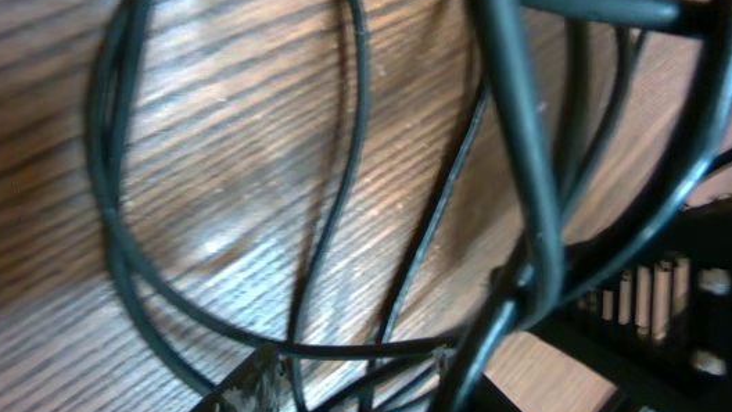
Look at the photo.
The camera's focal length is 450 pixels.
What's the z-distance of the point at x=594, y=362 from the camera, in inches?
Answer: 5.4 in
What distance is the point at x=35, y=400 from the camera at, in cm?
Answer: 9.9 cm
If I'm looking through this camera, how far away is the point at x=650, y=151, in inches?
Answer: 9.3 in
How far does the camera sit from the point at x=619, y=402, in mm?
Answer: 324 mm
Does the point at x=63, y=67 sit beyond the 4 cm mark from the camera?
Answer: Yes
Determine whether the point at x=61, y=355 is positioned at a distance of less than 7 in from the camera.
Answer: Yes
